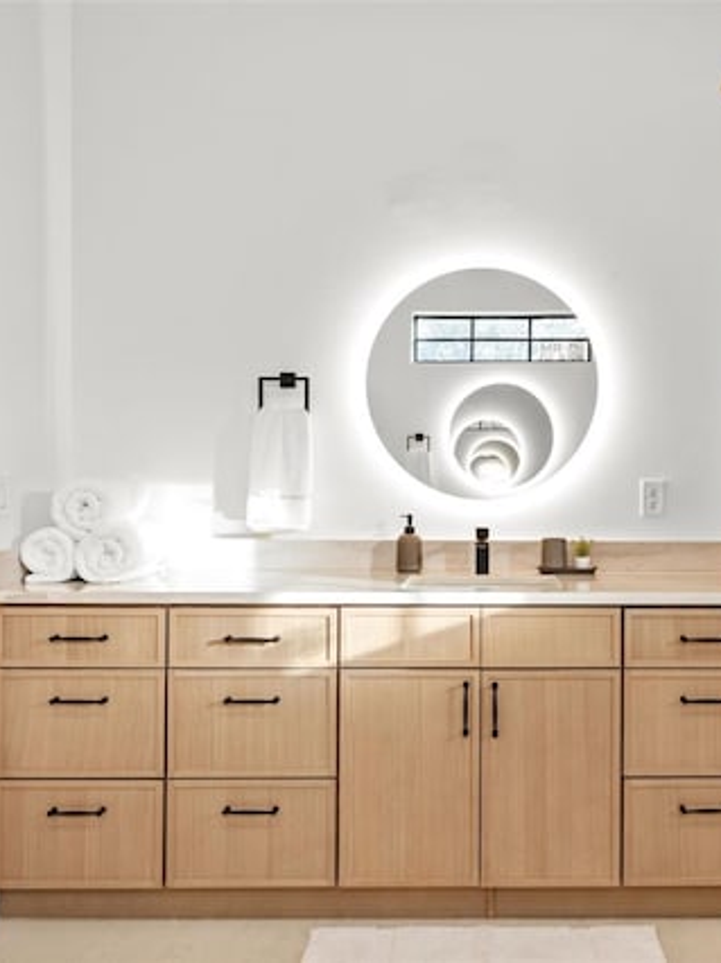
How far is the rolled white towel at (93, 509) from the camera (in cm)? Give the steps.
Endpoints: (50, 515), (148, 494)
Actual span ≈ 28.7 cm
Span in the image = sqrt((148 - 50)^2 + (515 - 494)^2) = 100 px
Focal length ≈ 1140 px
Distance from the camera = focal length * actual span / span in the image = 1140 * 28.7 / 100 = 327.2 cm
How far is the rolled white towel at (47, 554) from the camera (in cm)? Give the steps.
Endpoints: (49, 525), (49, 583)
Actual span ≈ 16.1 cm
Span in the image = 583 - 525 = 58 px
Distance from the camera = focal length * actual span / span in the image = 1140 * 16.1 / 58 = 316.4 cm
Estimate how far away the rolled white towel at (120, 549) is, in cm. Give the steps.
Endpoints: (73, 554), (154, 554)
Actual span ≈ 22.2 cm
Span in the image = 154 - 73 = 81 px
Distance from the camera = focal length * actual span / span in the image = 1140 * 22.2 / 81 = 312.4 cm
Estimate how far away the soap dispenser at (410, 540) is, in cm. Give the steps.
Endpoints: (409, 513), (409, 574)
Actual span ≈ 18.8 cm
Span in the image = 574 - 513 = 61 px
Distance from the camera = focal length * actual span / span in the image = 1140 * 18.8 / 61 = 351.3 cm
